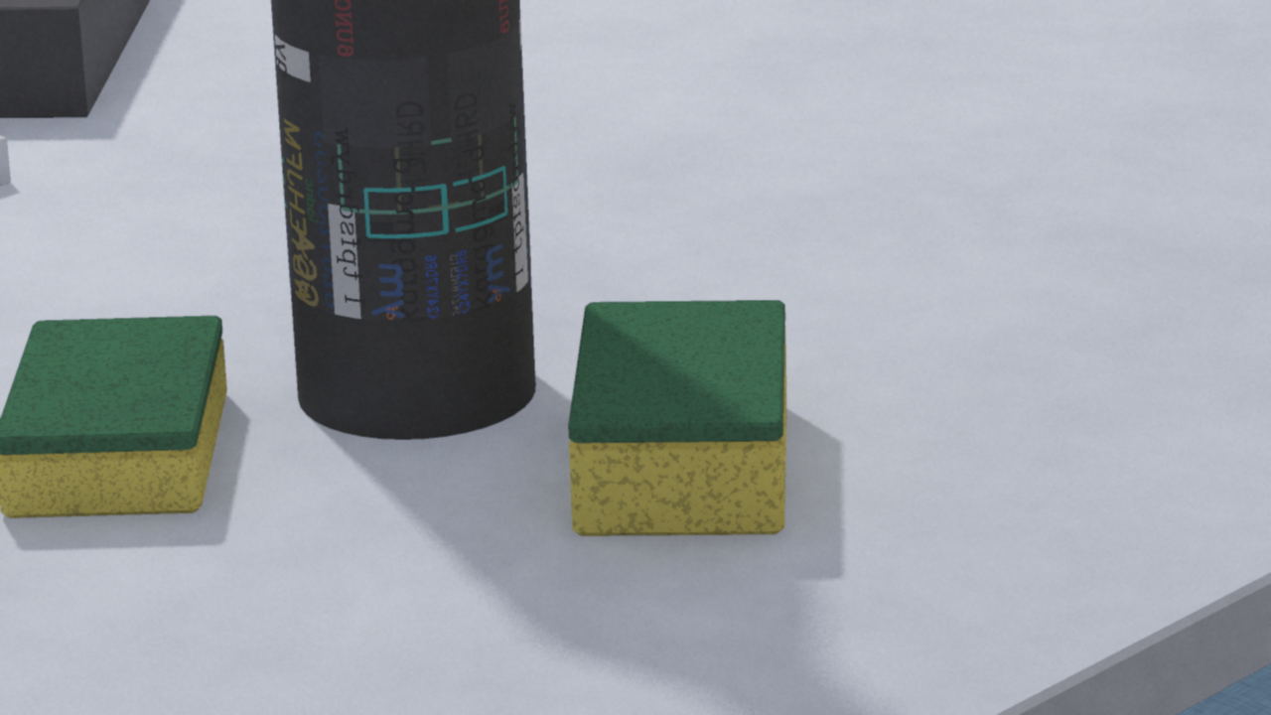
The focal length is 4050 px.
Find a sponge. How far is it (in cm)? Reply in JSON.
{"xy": [679, 419], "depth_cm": 117.4}
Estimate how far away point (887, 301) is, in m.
1.35
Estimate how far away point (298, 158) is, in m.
1.24
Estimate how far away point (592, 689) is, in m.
1.10
